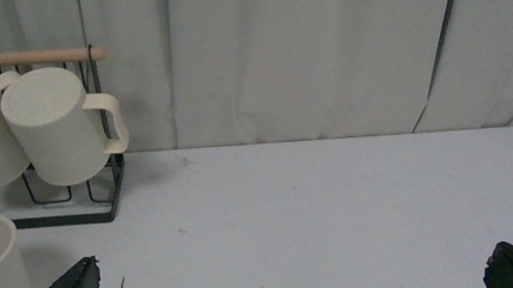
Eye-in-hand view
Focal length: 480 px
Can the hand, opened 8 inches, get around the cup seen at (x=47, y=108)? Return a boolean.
true
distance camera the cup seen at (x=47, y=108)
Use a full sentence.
The range from the camera to the cup seen at (x=47, y=108) is 0.429 metres.
